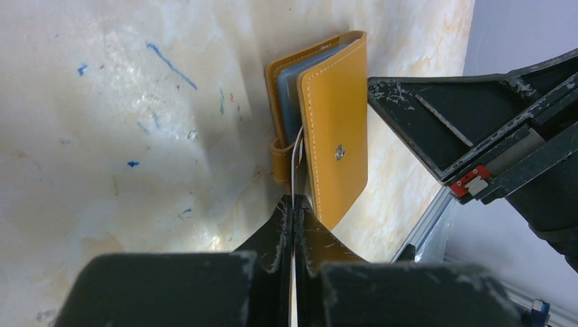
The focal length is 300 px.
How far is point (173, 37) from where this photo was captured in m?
0.11

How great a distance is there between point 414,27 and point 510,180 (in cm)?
15.8

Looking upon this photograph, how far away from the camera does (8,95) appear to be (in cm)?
8.0

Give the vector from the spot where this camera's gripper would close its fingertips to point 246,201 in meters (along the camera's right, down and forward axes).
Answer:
(-0.026, 0.002, 0.011)

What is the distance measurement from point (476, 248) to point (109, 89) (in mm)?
745

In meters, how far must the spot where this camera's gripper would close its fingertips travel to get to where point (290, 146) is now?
0.03

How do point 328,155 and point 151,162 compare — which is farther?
point 328,155

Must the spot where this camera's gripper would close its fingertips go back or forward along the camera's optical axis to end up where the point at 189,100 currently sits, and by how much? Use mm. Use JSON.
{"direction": "back", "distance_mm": 30}

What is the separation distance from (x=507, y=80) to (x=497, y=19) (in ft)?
1.07

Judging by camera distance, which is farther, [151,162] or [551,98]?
[551,98]

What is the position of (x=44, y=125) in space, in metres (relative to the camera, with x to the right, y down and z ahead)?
(-0.075, -0.011, 0.087)

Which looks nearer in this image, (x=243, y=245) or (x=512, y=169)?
(x=243, y=245)

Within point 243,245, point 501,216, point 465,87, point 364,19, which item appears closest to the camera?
point 243,245

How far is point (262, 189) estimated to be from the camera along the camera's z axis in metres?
0.17

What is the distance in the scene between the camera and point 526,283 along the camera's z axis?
23.50 inches

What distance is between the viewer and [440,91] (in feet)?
0.57

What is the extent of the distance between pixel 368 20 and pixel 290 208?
0.468 feet

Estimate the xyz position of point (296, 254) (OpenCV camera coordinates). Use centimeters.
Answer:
(0.1, 2.5, 8.2)

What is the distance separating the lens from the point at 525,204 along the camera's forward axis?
16.4 cm

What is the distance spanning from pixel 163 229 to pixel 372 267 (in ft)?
0.38

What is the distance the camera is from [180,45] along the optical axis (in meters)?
0.11

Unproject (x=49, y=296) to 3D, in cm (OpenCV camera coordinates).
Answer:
(-8.6, 4.7, 10.2)

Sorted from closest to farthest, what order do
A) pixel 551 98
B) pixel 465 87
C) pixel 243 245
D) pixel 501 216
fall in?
pixel 243 245
pixel 551 98
pixel 465 87
pixel 501 216

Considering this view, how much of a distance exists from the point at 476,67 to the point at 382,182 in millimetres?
295

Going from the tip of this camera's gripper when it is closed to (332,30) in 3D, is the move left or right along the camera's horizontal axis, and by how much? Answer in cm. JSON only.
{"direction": "right", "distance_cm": 2.2}

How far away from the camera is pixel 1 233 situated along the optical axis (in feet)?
0.29

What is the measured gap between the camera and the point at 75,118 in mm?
92
